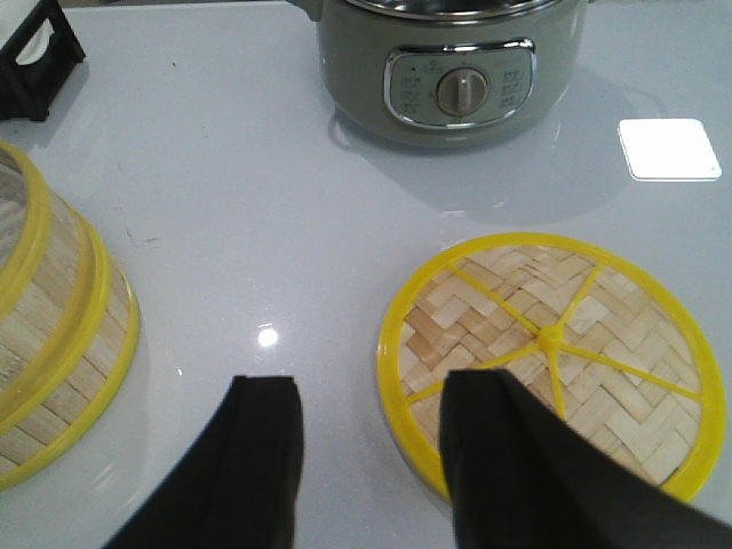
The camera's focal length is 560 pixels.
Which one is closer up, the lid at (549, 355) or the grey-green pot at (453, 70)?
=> the lid
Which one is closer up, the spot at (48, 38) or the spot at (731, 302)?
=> the spot at (731, 302)
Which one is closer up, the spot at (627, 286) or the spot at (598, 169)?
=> the spot at (627, 286)
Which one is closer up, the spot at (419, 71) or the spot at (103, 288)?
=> the spot at (103, 288)
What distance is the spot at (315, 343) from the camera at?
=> 0.419 m
